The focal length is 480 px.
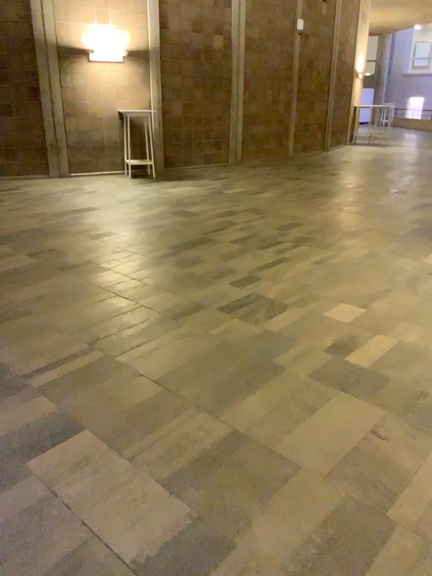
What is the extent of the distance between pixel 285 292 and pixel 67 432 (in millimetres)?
2042

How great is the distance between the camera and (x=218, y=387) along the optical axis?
251 cm

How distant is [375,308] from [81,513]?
245 cm

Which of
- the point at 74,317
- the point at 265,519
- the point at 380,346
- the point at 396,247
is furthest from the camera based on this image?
the point at 396,247

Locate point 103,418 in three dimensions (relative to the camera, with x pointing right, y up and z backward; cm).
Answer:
(-52, -64, -225)

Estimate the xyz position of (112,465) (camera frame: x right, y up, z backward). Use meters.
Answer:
(-0.42, -0.75, -1.96)

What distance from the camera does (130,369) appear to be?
2670mm

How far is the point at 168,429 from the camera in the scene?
2.18 m

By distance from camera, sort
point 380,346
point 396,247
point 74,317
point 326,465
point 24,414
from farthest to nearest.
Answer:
point 396,247 > point 74,317 > point 380,346 > point 24,414 > point 326,465

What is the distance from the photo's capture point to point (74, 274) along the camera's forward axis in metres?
4.03

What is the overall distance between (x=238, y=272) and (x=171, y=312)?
37.9 inches

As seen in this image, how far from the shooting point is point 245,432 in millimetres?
2164

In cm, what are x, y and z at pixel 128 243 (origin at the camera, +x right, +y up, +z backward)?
(-89, 40, -491)

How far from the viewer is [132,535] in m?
1.65

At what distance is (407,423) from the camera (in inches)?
87.1

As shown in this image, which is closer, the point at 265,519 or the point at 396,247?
the point at 265,519

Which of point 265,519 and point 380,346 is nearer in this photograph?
point 265,519

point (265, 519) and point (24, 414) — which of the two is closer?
point (265, 519)

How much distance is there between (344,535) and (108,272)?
2.96 meters

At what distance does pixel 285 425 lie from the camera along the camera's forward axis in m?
2.20

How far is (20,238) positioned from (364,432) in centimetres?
403

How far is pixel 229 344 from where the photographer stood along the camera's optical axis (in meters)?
2.94

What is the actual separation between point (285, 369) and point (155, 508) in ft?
3.78
